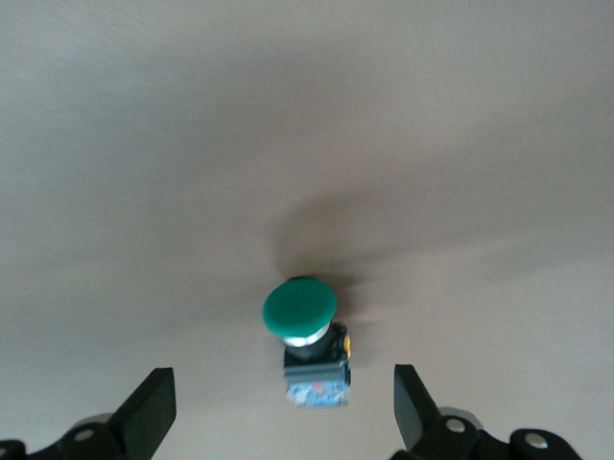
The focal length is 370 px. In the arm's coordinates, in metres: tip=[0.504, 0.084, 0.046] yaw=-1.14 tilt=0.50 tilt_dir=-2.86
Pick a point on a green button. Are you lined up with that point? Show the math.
Green button: at (302, 327)
Where the gripper would land: (292, 332)
Offset right in the picture ≈ 0.005 m
Offset up in the picture ≈ 0.002 m
Picture right, in the arm's axes = (cos(yaw), sin(yaw)) = (cos(-1.14), sin(-1.14)) = (0.418, -0.909)
Picture up, in the arm's axes = (-sin(yaw), cos(yaw)) = (0.909, 0.418)
Move = offset right × picture right + offset up × picture up = 0.005 × (0.418, -0.909) + 0.002 × (0.909, 0.418) = (0.004, -0.004) m
Target = tip + move = (0.504, 0.084) + (0.004, -0.004) = (0.508, 0.080) m
Distance to move = √(0.004² + (-0.004)²) = 0.006 m
Lined up (within 0.02 m)? 0.006 < 0.02, so yes
